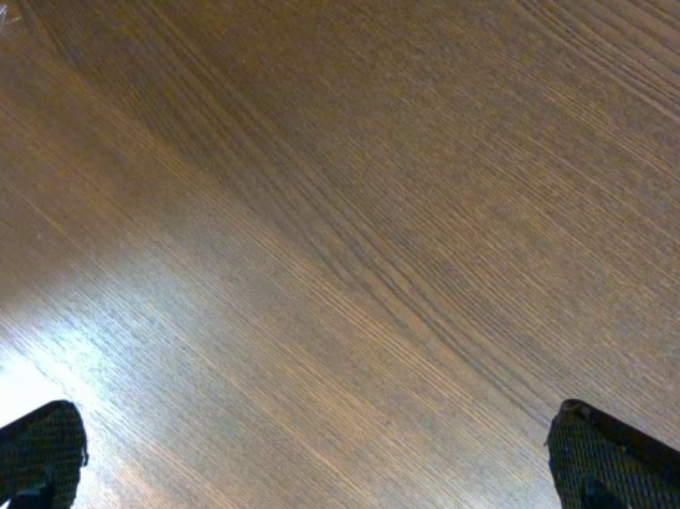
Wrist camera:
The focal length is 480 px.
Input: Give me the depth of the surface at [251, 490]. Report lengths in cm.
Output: 31.4 centimeters or so.
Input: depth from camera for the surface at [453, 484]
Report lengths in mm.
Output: Estimated at 283 millimeters.
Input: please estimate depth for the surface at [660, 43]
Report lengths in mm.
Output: About 233 millimeters from the camera.
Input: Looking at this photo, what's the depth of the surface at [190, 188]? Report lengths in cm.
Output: Depth: 29.5 centimeters.
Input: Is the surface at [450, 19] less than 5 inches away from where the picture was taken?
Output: nope
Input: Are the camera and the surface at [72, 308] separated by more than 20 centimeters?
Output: yep
